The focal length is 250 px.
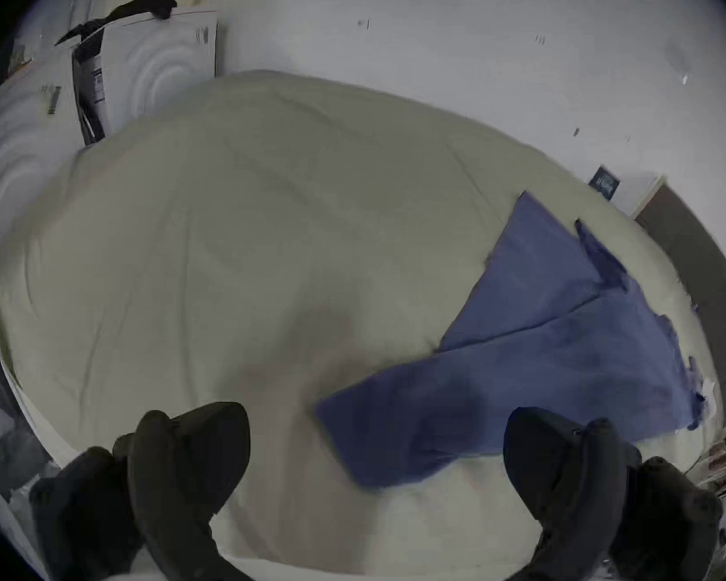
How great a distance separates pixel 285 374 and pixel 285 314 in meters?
0.043

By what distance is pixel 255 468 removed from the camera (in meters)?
0.117

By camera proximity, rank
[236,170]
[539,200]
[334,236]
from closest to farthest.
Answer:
[334,236], [236,170], [539,200]

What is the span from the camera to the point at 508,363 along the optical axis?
17.7 centimetres

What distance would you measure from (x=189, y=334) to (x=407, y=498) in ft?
0.592

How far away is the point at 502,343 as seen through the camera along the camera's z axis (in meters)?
0.187

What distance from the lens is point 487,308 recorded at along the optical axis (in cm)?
20.8

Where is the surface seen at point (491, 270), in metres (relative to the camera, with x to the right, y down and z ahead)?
(0.133, -0.021, 0.238)

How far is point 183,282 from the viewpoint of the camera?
0.562 feet

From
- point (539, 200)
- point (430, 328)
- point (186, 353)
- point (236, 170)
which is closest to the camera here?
point (186, 353)

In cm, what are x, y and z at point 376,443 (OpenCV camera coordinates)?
(0.7, 9.3, 13.6)

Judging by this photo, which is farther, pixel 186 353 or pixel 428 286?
pixel 428 286

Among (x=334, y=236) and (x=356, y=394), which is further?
(x=334, y=236)

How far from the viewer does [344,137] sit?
36.3cm

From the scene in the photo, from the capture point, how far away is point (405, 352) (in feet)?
0.567

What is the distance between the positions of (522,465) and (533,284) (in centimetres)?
23.1

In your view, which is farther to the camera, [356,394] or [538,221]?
[538,221]

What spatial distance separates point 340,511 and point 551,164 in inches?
43.77

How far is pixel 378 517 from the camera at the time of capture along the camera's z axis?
0.112 metres

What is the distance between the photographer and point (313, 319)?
0.576ft

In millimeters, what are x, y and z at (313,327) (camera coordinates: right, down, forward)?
(-34, 26, 172)

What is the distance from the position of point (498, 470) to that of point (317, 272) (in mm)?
207

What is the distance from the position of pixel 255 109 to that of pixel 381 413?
56.9cm
